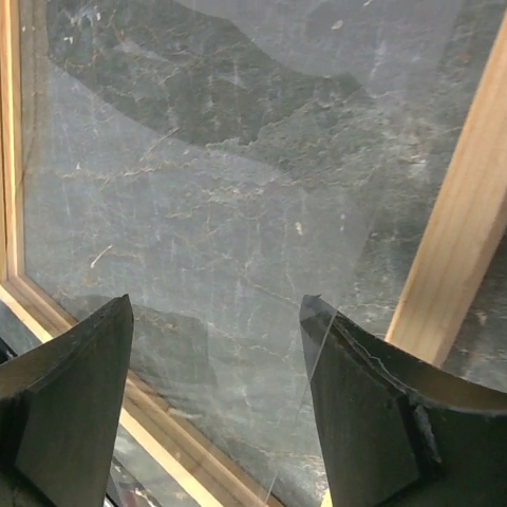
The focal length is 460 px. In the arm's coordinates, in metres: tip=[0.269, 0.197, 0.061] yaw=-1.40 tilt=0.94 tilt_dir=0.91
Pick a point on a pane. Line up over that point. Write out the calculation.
Pane: pixel (240, 126)
Spot straight below the gripper: (306, 272)
Offset right in the picture ~ -0.035 m
Offset up in the picture ~ 0.059 m
Picture right, in the arm's axes = (cos(yaw), sin(yaw)) = (cos(-1.40), sin(-1.40)) = (0.170, -0.985)
Picture up, in the arm's axes = (-sin(yaw), cos(yaw)) = (0.985, 0.170)
Move = offset right * picture right + offset up * picture up = -0.035 * (0.170, -0.985) + 0.059 * (0.985, 0.170) = (0.052, 0.045) m
Goal = tip + move = (0.269, 0.197) + (0.052, 0.045) = (0.321, 0.242) m
Length of the move = sqrt(0.052**2 + 0.045**2) = 0.069 m
Already lined up (within 0.02 m)? 0.069 >= 0.02, so no
